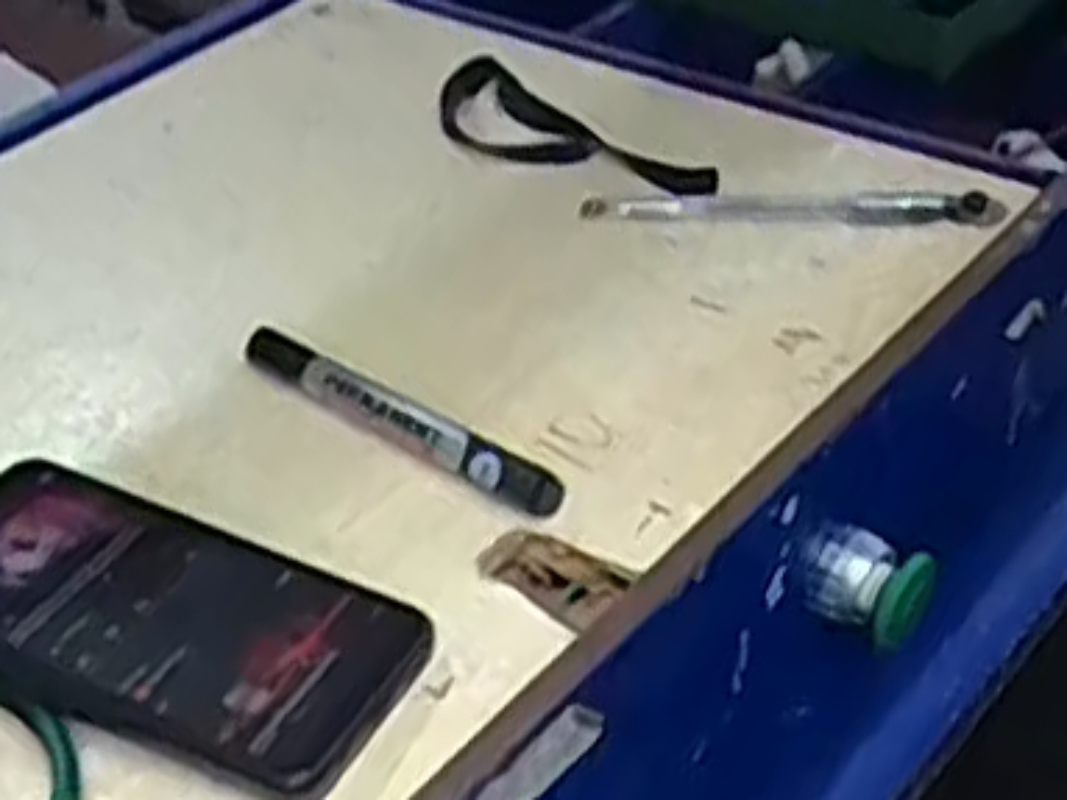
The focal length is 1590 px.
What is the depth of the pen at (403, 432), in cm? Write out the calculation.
Edge pixels: (246, 342), (561, 505)
Physical size parallel to the image plane ≈ 12.4 cm
Size in pixels = √((561 − 246)² + (505 − 342)²) = 355 px
Depth = focal length × physical size ÷ size in pixels = 1590 × 12.4 ÷ 355 = 55.5 cm
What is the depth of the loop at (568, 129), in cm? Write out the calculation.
Edge pixels: (452, 71), (704, 195)
Physical size parallel to the image plane ≈ 12.3 cm
Size in pixels = √((704 − 452)² + (195 − 71)²) = 281 px
Depth = focal length × physical size ÷ size in pixels = 1590 × 12.3 ÷ 281 = 69.6 cm
